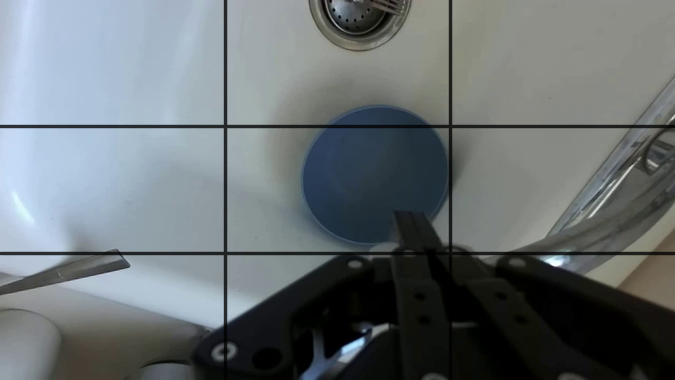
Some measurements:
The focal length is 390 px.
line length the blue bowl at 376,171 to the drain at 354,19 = 18 centimetres
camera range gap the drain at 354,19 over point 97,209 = 10 centimetres
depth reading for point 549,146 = 37 centimetres
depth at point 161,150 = 44 centimetres
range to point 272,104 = 46 centimetres
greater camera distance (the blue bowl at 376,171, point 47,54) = The blue bowl at 376,171
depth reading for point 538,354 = 8 centimetres
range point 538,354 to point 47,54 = 33 centimetres
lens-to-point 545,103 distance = 39 centimetres
